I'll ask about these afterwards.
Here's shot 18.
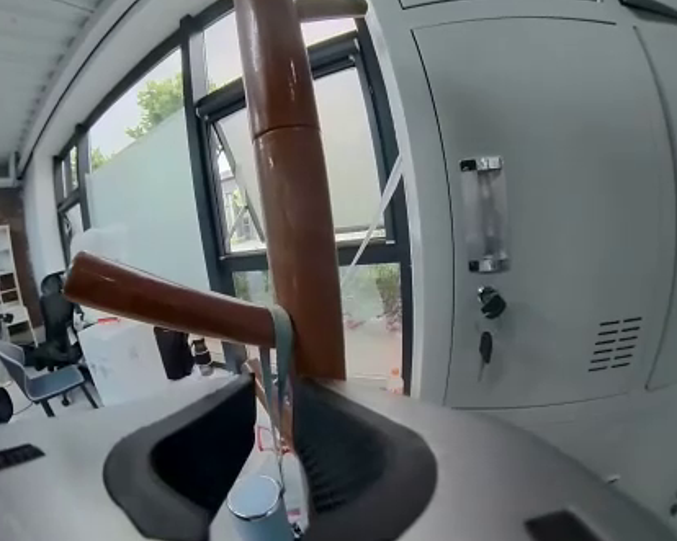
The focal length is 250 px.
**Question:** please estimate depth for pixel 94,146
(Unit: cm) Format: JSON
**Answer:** {"estimate_cm": 143.8}

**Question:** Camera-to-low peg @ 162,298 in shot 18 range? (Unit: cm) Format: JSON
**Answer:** {"estimate_cm": 6.6}

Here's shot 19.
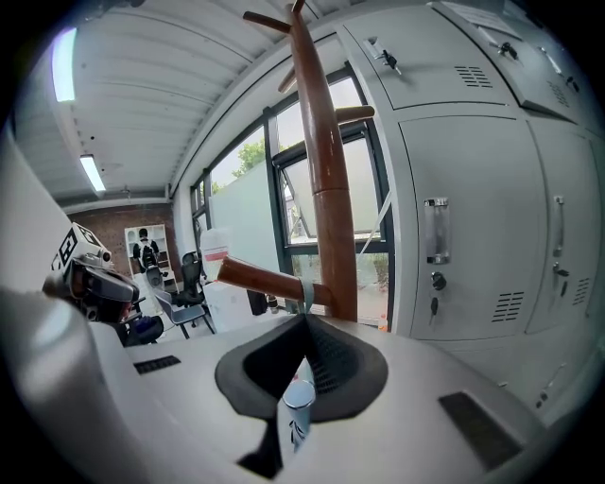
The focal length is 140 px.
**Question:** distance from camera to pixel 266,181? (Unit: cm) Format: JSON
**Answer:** {"estimate_cm": 140.5}

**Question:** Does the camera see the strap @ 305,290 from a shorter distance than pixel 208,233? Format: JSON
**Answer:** {"estimate": true}

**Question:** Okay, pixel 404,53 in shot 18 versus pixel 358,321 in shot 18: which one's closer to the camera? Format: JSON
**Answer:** {"estimate": "pixel 404,53 in shot 18"}

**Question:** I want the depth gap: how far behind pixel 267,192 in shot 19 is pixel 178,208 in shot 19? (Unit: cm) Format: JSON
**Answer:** {"estimate_cm": 120.3}

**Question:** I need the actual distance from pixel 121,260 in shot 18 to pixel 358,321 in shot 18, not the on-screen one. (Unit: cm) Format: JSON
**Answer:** {"estimate_cm": 119.6}

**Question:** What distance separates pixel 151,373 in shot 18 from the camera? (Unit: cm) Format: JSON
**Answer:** {"estimate_cm": 100.3}

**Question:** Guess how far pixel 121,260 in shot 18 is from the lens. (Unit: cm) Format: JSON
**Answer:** {"estimate_cm": 89.1}

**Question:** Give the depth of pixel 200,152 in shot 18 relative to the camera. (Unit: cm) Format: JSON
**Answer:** {"estimate_cm": 106.0}

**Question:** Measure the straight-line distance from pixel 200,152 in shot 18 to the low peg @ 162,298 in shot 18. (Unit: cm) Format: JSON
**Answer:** {"estimate_cm": 133.8}

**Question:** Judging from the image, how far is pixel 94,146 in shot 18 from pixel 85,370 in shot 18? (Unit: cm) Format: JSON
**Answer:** {"estimate_cm": 222.0}

